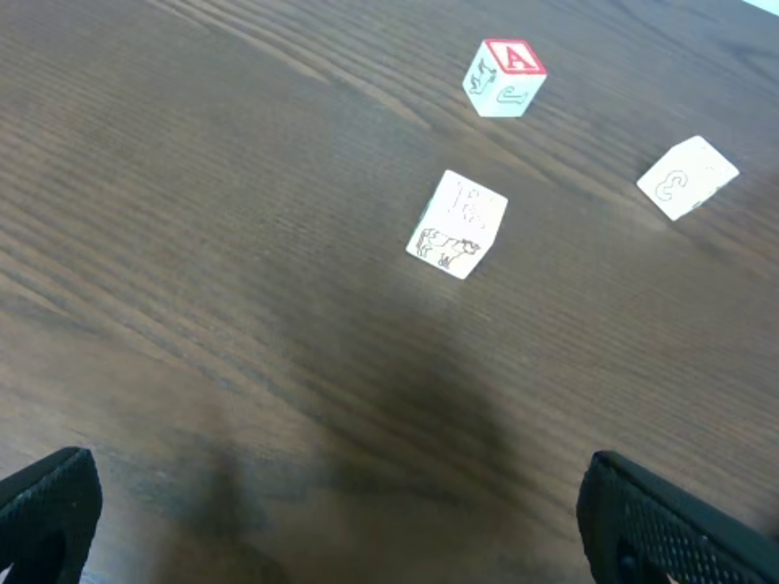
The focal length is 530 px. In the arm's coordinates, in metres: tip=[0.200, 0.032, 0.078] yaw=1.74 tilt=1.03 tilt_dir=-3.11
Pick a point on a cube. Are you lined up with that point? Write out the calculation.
Cube: at (693, 171)
Going straight down, the gripper lands at: (269, 540)
Error right in the image ≈ 0.211 m
Error up in the image ≈ 0.182 m
Image right, in the arm's axes = (cos(yaw), sin(yaw)) = (cos(1.74), sin(1.74)) = (-0.168, 0.986)
Image up, in the arm's axes = (-sin(yaw), cos(yaw)) = (-0.986, -0.168)
Move = error right × image right + error up × image up = 0.211 × (-0.168, 0.986) + 0.182 × (-0.986, -0.168) = (-0.215, 0.177) m
Target = tip + move = (0.200, 0.032) + (-0.215, 0.177) = (-0.015, 0.209) m
Length of the move = √((-0.215)² + 0.177²) = 0.278 m
Lined up (within 0.02 m)? 0.278 ≥ 0.02, so no
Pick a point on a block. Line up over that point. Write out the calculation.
Block: at (455, 234)
Going straight down, the gripper lands at: (269, 540)
Error right in the image ≈ 0.066 m
Error up in the image ≈ 0.115 m
Image right, in the arm's axes = (cos(yaw), sin(yaw)) = (cos(1.74), sin(1.74)) = (-0.168, 0.986)
Image up, in the arm's axes = (-sin(yaw), cos(yaw)) = (-0.986, -0.168)
Move = error right × image right + error up × image up = 0.066 × (-0.168, 0.986) + 0.115 × (-0.986, -0.168) = (-0.124, 0.046) m
Target = tip + move = (0.200, 0.032) + (-0.124, 0.046) = (0.076, 0.078) m
Length of the move = √((-0.124)² + 0.046²) = 0.132 m
Already lined up (within 0.02 m)? 0.132 ≥ 0.02, so no
